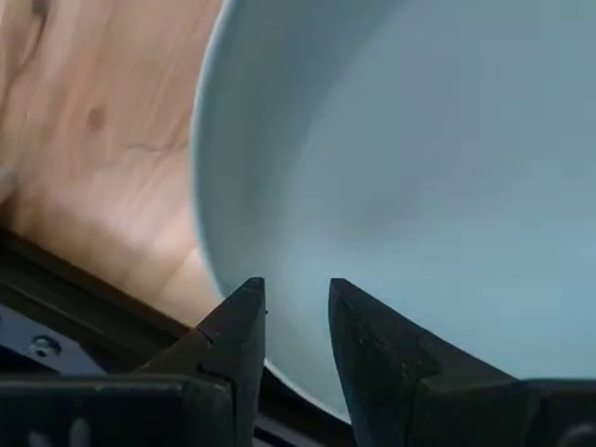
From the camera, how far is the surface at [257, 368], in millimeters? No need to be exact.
Approx. 90 mm.
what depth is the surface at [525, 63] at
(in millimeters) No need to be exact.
Approx. 102 mm.
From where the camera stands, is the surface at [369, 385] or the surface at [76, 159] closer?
The surface at [369, 385].
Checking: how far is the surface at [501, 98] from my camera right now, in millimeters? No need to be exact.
Approx. 108 mm.
